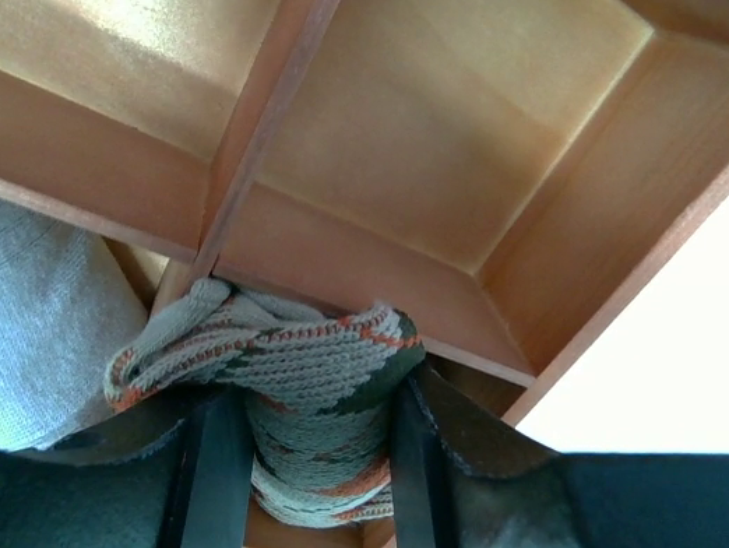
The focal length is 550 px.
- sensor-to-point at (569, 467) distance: 3 cm
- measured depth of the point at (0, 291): 11 cm
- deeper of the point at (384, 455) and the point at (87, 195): The point at (384, 455)
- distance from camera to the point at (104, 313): 13 cm
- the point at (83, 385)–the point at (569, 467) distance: 12 cm
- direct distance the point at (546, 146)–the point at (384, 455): 9 cm
